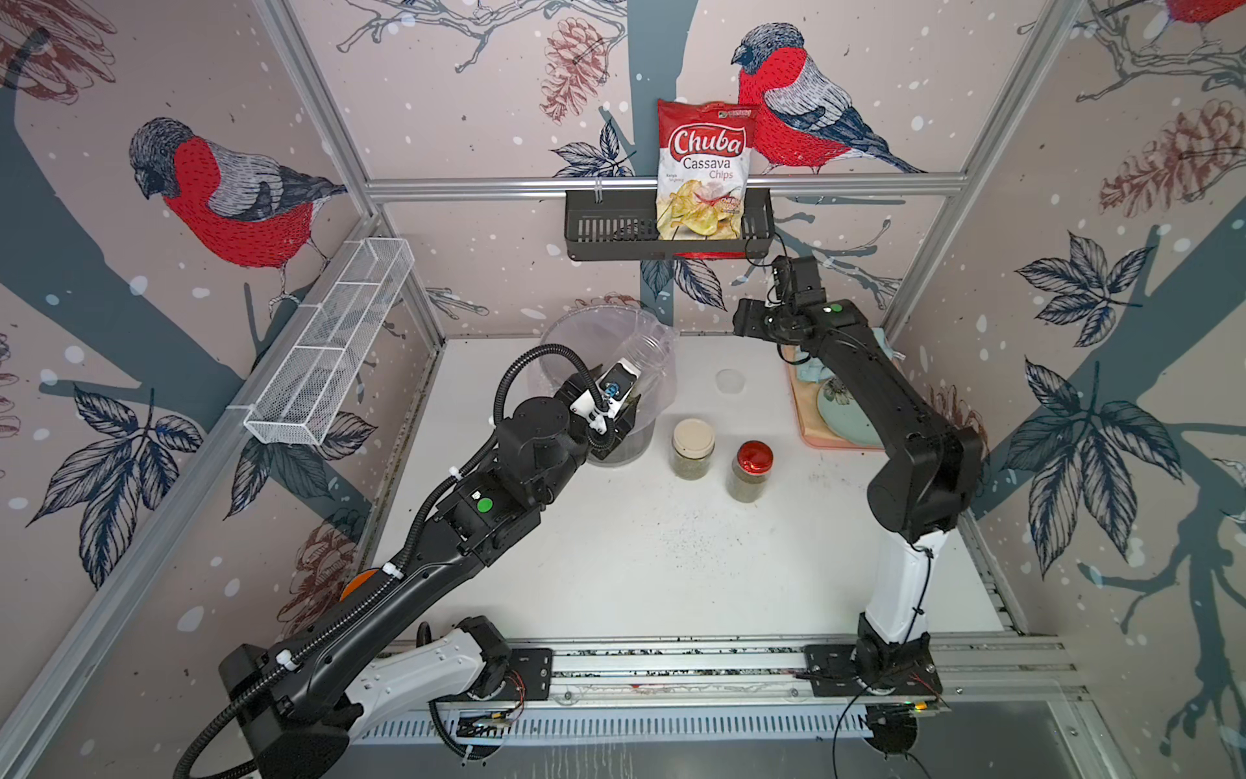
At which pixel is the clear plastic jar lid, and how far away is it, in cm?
(729, 381), 115.4 cm
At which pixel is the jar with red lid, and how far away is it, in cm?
(753, 459), 85.5 cm
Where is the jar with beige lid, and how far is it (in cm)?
(692, 438), 91.0 cm
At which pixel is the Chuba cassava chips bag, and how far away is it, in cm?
(704, 147), 85.8 cm
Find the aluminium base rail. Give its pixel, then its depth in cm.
(585, 669), 76.2 cm
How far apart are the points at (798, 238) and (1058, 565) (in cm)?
77.5
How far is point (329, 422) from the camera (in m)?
0.691
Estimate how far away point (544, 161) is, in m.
0.938
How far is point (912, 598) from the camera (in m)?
0.603
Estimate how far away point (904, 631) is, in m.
0.627
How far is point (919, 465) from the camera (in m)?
0.506
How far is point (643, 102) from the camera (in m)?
0.874
